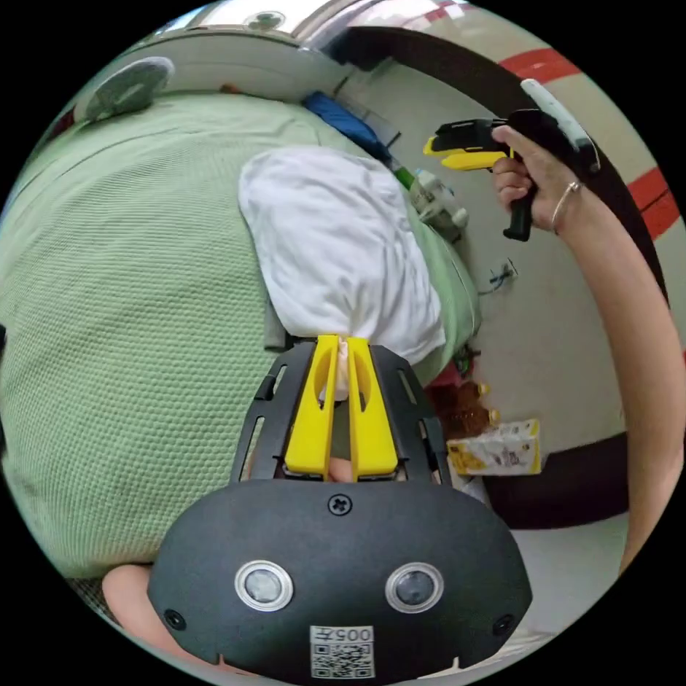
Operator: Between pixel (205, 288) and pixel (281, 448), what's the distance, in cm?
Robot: It's about 19.9 centimetres.
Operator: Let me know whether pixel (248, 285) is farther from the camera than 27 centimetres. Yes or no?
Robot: no
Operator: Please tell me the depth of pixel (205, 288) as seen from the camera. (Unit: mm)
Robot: Estimated at 185 millimetres.
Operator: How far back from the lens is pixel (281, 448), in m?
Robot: Estimated at 0.064 metres.
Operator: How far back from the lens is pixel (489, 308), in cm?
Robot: I'd say 79.3 centimetres.
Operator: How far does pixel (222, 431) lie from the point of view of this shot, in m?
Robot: About 0.157 metres.
